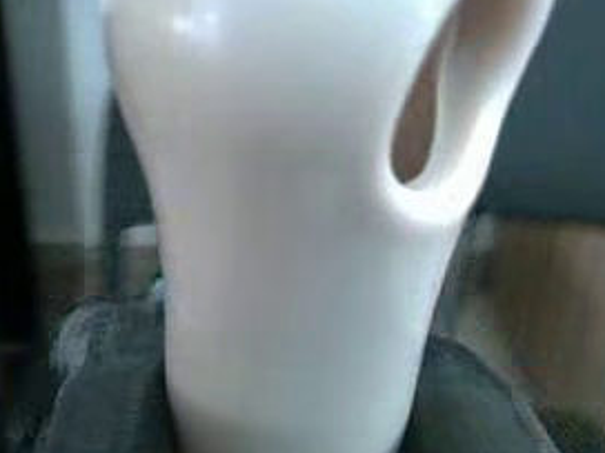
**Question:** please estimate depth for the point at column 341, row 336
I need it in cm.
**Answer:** approximately 6.4 centimeters

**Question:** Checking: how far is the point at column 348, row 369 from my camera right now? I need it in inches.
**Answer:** approximately 2.6 inches

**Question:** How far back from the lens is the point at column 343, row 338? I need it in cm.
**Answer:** approximately 6.5 centimeters

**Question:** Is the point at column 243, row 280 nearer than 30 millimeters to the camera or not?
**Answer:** nope

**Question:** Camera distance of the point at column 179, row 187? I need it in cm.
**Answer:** approximately 6.2 centimeters

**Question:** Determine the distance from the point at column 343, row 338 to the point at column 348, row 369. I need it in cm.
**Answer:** approximately 0.3 centimeters

